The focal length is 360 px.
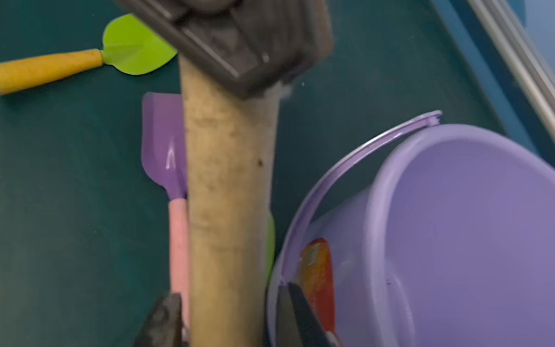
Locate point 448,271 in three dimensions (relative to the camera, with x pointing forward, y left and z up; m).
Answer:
(0.376, -0.148, -0.078)

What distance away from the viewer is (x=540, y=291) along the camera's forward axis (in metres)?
0.32

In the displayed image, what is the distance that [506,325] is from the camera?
341 millimetres

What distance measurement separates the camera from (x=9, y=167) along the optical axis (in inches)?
10.84

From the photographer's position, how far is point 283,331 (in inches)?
3.63

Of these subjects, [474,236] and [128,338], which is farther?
[474,236]

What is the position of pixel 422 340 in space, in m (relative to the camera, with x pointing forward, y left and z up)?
(0.399, -0.130, -0.141)

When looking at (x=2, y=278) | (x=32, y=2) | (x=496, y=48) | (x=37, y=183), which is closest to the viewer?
(x=2, y=278)

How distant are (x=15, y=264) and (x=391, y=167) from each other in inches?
10.99

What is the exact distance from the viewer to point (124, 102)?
341 millimetres

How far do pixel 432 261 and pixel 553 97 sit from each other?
335 mm

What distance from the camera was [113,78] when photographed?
1.126ft

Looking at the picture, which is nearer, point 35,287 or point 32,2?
point 35,287

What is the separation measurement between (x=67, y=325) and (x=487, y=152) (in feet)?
1.07

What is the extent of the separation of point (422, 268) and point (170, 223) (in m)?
0.24

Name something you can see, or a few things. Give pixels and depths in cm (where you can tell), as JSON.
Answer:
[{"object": "blue trowel", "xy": [226, 170]}, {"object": "purple trowel", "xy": [165, 148], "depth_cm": 34.7}]

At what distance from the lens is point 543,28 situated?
0.57m

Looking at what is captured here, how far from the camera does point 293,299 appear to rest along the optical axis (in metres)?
0.10
